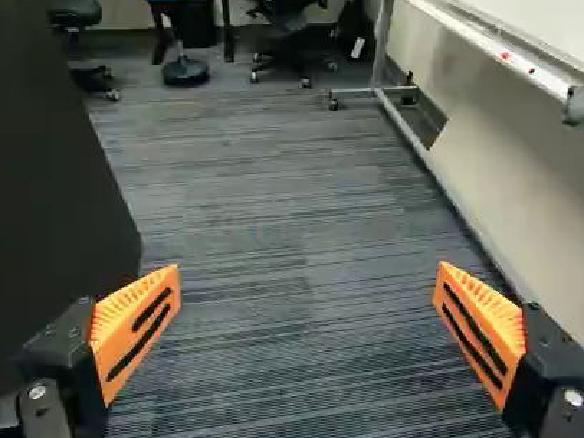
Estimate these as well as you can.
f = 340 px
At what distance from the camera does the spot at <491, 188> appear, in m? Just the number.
1.242
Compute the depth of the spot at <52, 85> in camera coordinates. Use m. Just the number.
0.736
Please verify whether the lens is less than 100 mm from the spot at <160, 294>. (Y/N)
N
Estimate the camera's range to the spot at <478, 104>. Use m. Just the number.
1.293
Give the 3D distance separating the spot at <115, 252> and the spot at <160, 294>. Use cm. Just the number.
99.8
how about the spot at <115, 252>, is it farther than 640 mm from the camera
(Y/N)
Y
